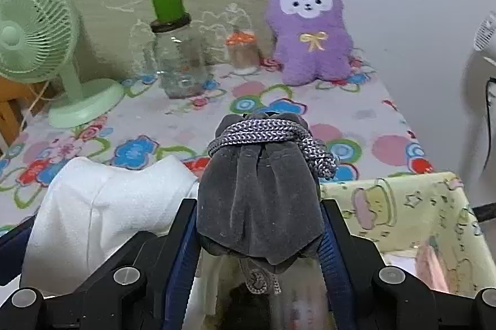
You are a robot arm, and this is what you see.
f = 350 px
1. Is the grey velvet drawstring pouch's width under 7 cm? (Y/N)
Y.
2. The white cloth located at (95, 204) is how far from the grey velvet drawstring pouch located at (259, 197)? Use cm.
6.8 cm.
